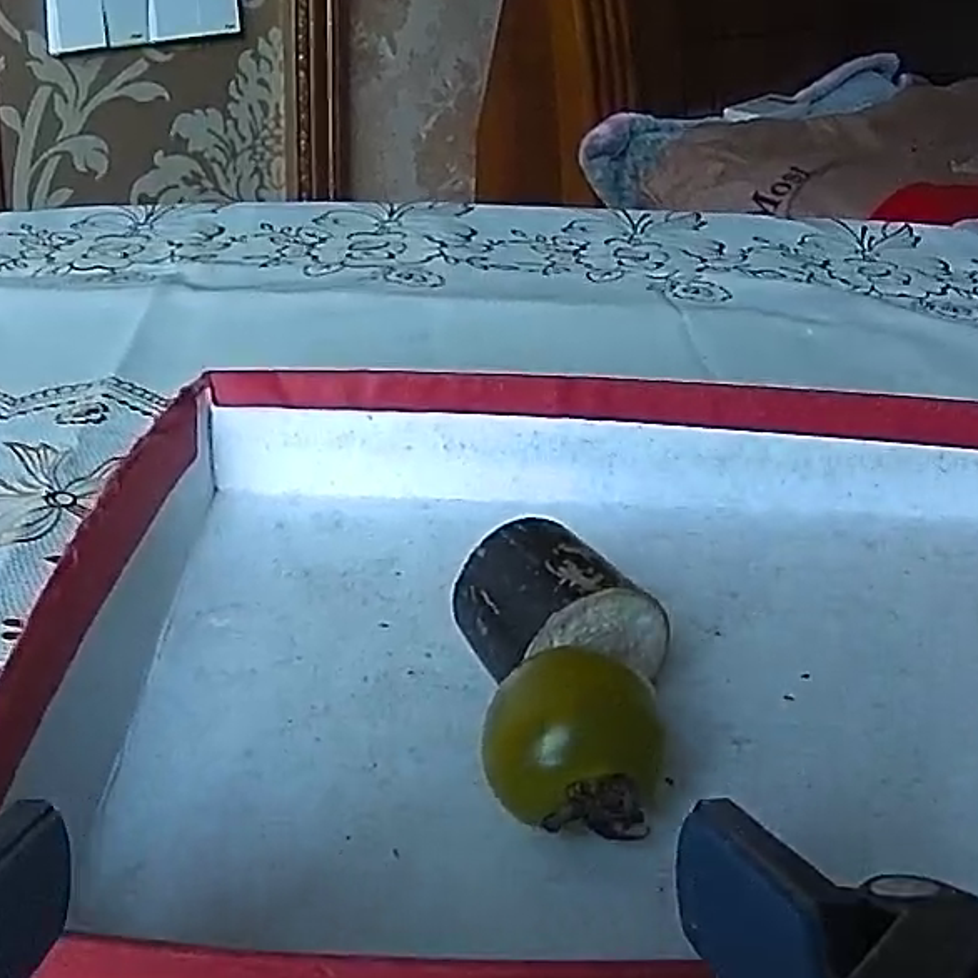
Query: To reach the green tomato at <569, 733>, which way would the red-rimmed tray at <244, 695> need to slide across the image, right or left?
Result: right
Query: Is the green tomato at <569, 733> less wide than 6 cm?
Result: yes
